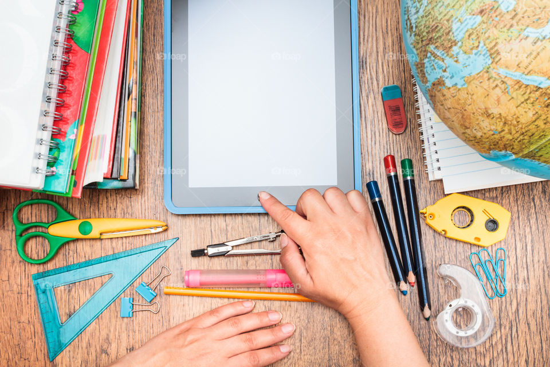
Q: Looking at the picture, what's the actual width of the orange pencil at <234, 293>? (in millimeters)
A: 6 millimeters
Q: How far is the blue triangle ruler at <99, 299> located from the spiral notebook at <458, 157>?
[a] 815 millimeters [b] 389 millimeters [c] 1707 millimeters
A: [b] 389 millimeters
Q: Find the depth of the orange pencil at <234, 293>.
[a] 857 millimeters [b] 431 millimeters [c] 1706 millimeters [d] 3395 millimeters
A: [b] 431 millimeters
Q: What's the depth to the blue triangle ruler?
[a] 92 millimeters [b] 42 millimeters [c] 199 millimeters [d] 433 millimeters
A: [d] 433 millimeters
